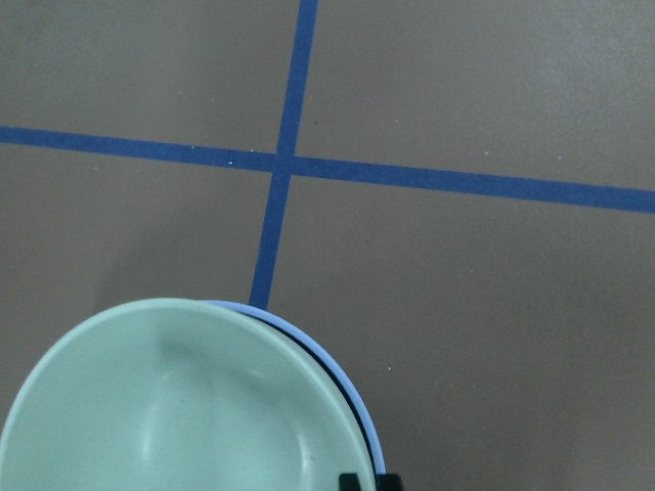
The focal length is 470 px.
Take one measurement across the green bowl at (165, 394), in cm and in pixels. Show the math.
Real size ≈ 12.3 cm
Edges: (18, 394), (342, 394)
Size in the image = 342 - 18 = 324 px
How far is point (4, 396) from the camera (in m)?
0.254
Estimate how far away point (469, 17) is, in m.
0.234
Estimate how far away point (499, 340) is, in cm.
21.1
